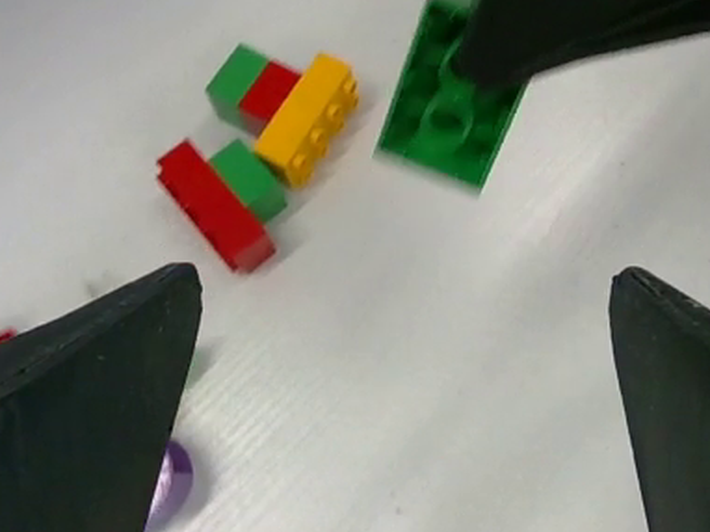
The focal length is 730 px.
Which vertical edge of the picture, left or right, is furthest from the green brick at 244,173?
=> right
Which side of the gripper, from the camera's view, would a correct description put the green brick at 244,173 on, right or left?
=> left
